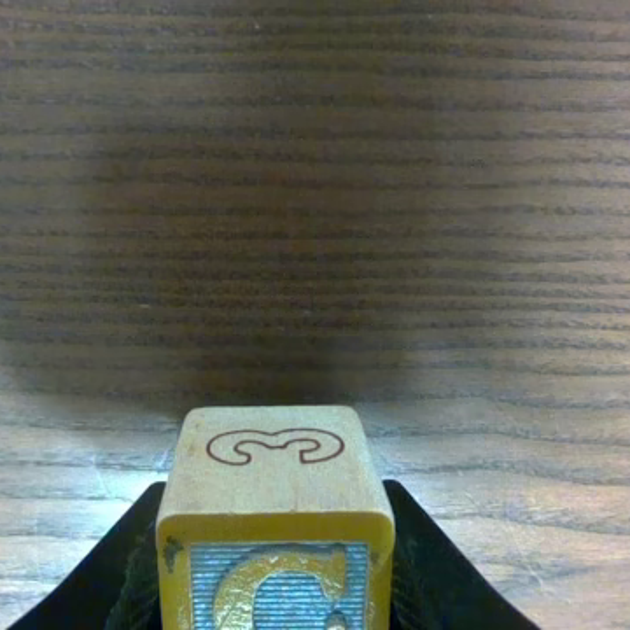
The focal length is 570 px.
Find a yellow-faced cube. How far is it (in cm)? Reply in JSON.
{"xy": [273, 524], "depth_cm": 7.1}
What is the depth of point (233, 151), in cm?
10.5
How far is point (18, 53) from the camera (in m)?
0.10
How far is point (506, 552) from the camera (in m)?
0.12
